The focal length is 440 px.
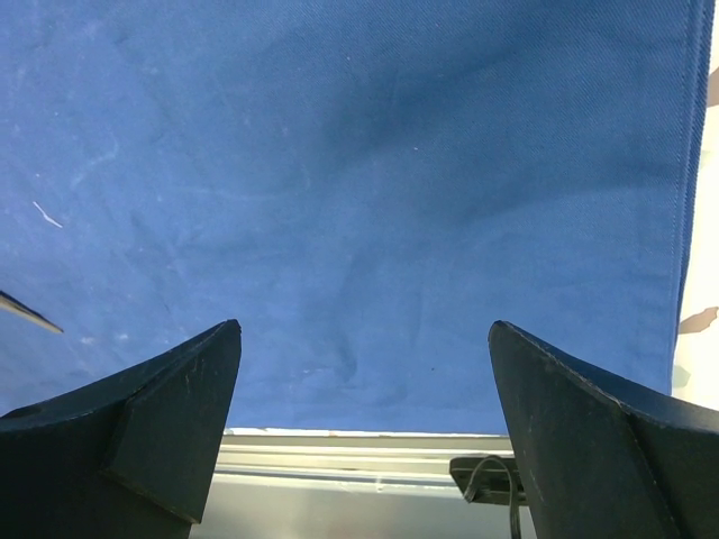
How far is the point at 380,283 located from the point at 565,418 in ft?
0.45

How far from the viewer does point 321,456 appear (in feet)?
1.38

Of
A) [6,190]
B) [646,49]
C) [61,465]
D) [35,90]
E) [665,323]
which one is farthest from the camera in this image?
[6,190]

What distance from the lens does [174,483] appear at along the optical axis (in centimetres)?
9.8

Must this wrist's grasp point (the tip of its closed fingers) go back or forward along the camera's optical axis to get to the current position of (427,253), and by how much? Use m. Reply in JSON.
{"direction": "forward", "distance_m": 0.052}

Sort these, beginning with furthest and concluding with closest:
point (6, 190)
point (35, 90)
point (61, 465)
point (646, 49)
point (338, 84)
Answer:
point (6, 190) → point (35, 90) → point (338, 84) → point (646, 49) → point (61, 465)

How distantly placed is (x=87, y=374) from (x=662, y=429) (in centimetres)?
43.4

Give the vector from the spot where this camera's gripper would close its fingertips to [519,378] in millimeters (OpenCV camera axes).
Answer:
(42, 10, -30)

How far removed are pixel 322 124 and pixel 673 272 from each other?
0.505ft

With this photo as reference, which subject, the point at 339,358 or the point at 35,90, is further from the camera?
the point at 339,358

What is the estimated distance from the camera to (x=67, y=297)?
29.0 centimetres

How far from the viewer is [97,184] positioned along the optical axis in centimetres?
20.7

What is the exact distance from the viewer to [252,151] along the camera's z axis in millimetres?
178

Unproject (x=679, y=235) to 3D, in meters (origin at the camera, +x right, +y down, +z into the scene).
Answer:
(0.119, -0.016, 0.168)

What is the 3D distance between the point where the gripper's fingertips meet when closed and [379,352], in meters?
0.12

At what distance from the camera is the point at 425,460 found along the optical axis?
0.38 meters

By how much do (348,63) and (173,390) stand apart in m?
0.12

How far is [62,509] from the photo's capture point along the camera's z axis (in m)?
0.07

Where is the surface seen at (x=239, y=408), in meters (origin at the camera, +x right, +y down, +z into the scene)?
(-0.107, 0.110, 0.367)

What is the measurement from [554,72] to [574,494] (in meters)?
0.12

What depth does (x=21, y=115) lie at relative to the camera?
0.620 ft

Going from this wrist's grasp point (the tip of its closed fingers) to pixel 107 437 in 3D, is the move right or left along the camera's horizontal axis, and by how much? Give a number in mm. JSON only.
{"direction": "left", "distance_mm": 43}

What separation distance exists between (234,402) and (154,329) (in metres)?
0.10

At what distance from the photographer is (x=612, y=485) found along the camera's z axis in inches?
2.93

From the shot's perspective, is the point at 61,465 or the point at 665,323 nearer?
the point at 61,465

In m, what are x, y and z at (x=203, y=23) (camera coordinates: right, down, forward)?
(-0.056, -0.087, 0.150)

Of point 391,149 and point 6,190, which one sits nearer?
point 391,149
